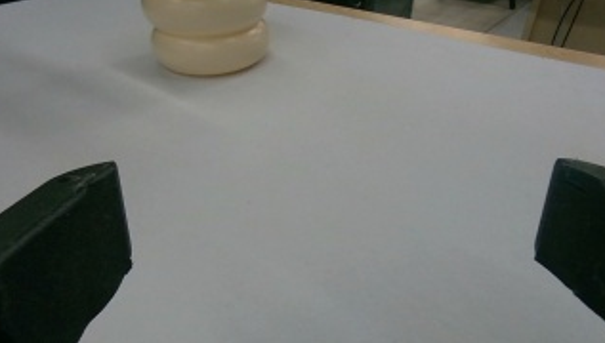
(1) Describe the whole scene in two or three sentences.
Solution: A mostly empty, pale tabletop fills the view, with a shiny cream object made of stacked rounded rings near the top left, cut off by the edge of the photo. Two dark gripper fingers reach in from the left and right sides. Beyond the table's light brown edge, a bit of floor and some dark background items are visible.
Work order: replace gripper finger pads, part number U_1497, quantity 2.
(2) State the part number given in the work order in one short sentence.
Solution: The part number is U_1497.
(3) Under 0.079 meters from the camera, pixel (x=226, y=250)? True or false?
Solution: False.
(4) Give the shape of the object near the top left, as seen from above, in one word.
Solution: Round
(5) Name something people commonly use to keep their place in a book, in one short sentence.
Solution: People commonly use a bookmark to keep their place in a book.
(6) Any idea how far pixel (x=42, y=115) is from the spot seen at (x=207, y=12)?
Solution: About 0.140 meters.
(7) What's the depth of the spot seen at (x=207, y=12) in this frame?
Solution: About 0.313 meters.
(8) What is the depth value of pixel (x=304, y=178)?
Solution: About 0.234 meters.
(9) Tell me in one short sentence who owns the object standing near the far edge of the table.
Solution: The photo doesn't show who owns it, so I can't tell.
